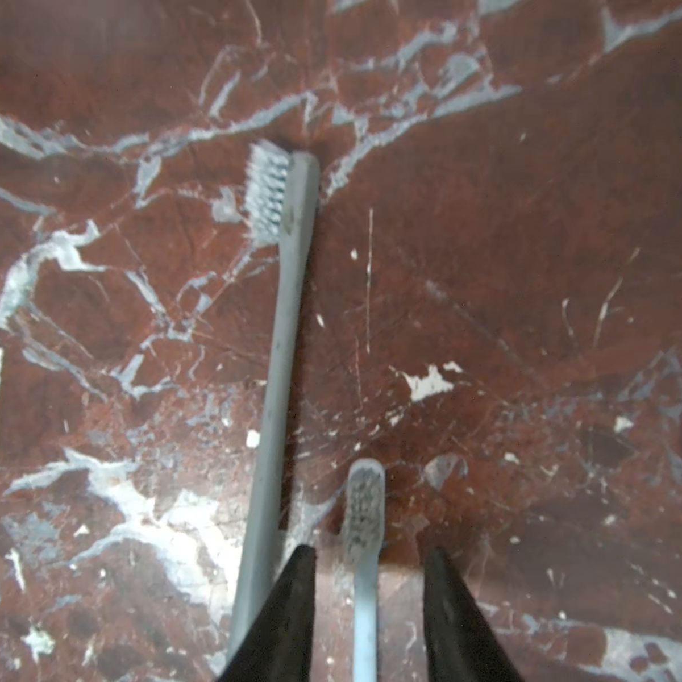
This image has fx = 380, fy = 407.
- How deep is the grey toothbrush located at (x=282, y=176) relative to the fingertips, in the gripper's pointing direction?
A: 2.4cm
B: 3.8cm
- B
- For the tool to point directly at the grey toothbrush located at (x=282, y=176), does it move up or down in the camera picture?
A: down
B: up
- B
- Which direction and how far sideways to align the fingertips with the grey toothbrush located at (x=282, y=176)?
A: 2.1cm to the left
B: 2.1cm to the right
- A
